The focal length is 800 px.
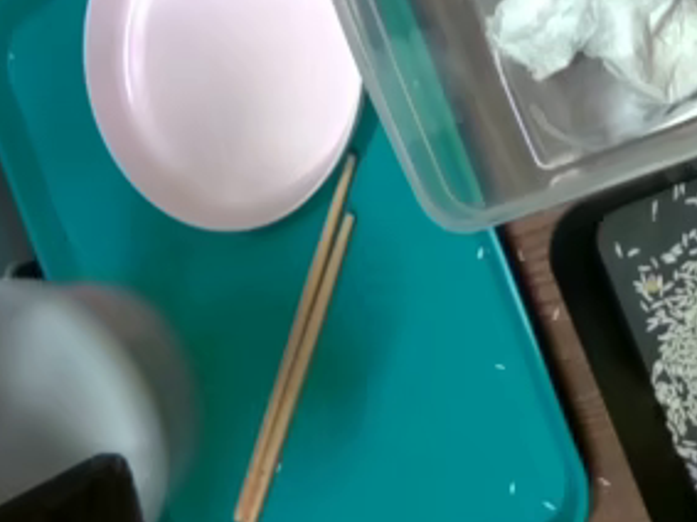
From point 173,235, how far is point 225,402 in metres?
0.105

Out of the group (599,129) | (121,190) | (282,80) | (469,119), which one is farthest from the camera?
(121,190)

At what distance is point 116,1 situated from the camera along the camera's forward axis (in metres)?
0.485

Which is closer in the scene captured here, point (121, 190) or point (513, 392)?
point (513, 392)

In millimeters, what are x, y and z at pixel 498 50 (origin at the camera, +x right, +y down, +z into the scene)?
(71, -100, 369)

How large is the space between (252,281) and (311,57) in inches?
5.29

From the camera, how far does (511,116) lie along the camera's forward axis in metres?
0.373

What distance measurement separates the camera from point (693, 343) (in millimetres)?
348

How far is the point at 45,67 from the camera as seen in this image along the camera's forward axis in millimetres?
544

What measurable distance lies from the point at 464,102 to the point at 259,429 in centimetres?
24.0

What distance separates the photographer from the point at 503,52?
1.190 feet

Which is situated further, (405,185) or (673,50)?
(405,185)

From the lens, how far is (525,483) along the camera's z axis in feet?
1.342

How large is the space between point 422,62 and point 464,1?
0.208ft

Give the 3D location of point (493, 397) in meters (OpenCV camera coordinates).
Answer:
(0.075, 0.070, 0.410)

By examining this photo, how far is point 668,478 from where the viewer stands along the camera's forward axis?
36.4cm

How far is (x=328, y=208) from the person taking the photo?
444 millimetres

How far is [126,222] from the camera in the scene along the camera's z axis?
530 mm

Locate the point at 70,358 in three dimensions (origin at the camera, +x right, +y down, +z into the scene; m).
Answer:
(-0.106, 0.037, 0.345)

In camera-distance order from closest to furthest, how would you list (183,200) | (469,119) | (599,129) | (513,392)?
(599,129) → (469,119) → (513,392) → (183,200)

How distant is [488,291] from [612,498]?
12.0cm

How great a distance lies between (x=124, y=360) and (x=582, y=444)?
214mm

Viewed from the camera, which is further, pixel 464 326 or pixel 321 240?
pixel 321 240
